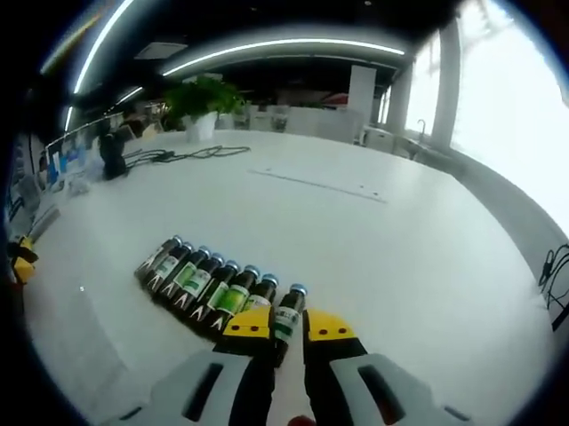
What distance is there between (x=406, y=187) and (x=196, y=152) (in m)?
0.64

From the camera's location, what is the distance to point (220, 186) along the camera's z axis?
32.7cm

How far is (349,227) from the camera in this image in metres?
0.24

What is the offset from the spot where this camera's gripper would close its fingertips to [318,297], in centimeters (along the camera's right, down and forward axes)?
(1.1, 1.5, 2.5)

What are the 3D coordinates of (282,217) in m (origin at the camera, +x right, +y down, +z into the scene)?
(-0.015, 0.001, 0.254)

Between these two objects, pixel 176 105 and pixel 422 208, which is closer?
pixel 422 208

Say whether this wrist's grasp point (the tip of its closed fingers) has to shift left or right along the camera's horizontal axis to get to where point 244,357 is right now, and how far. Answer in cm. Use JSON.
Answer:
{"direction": "left", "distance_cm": 3.1}

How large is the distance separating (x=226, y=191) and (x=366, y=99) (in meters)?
5.23

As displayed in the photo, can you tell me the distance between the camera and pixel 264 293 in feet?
0.45

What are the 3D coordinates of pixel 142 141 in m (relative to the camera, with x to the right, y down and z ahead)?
(-1.017, -0.513, 0.877)

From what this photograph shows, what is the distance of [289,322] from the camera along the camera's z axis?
0.11 metres

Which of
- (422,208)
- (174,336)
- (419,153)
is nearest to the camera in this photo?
(174,336)

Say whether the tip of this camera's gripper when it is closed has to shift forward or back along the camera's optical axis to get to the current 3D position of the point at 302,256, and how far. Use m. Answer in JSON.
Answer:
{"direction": "forward", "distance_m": 0.067}

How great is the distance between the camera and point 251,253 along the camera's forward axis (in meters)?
0.19

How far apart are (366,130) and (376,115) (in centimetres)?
253.1

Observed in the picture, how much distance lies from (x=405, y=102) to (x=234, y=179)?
432.2cm

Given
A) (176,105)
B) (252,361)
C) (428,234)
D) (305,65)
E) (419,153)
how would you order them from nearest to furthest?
(252,361), (428,234), (176,105), (419,153), (305,65)

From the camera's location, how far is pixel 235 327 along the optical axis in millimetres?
80

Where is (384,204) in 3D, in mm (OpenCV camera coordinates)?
(166, -24, 314)

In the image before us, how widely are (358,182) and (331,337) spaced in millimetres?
370

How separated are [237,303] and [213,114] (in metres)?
0.86

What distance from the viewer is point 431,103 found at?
1844mm

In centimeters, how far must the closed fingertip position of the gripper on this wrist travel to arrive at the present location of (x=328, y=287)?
4.2

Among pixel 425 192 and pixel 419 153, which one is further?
pixel 419 153

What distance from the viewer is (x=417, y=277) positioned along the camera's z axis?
171mm

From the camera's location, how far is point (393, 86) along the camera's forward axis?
11.911ft

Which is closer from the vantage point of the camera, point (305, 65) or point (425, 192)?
point (425, 192)
